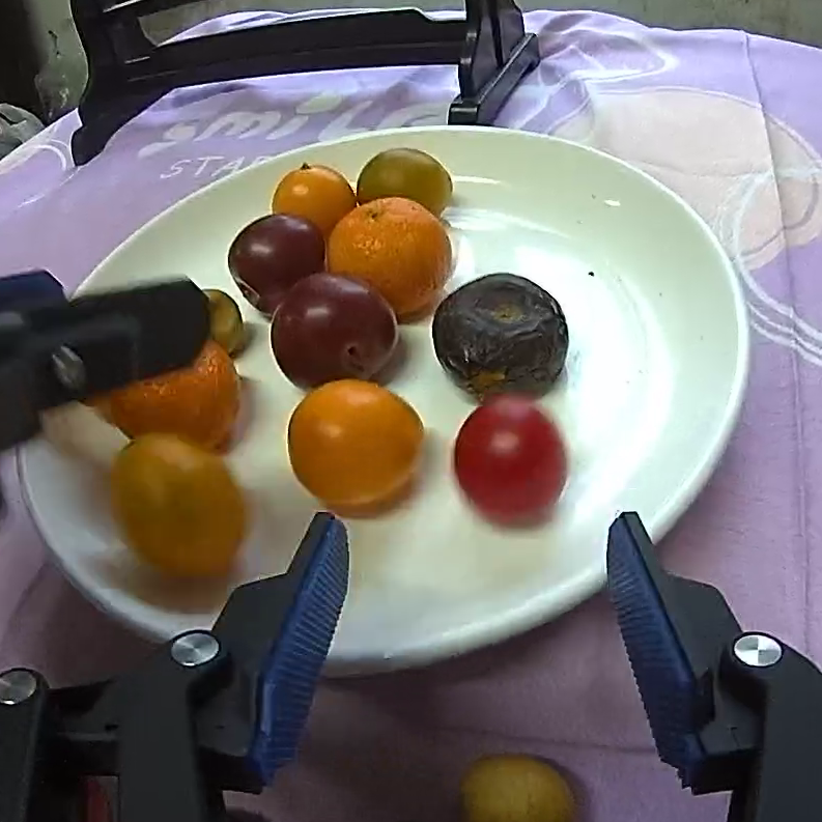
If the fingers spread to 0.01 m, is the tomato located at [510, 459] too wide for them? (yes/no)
yes

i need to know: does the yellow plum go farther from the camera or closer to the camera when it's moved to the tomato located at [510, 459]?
farther

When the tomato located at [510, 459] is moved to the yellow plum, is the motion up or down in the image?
down

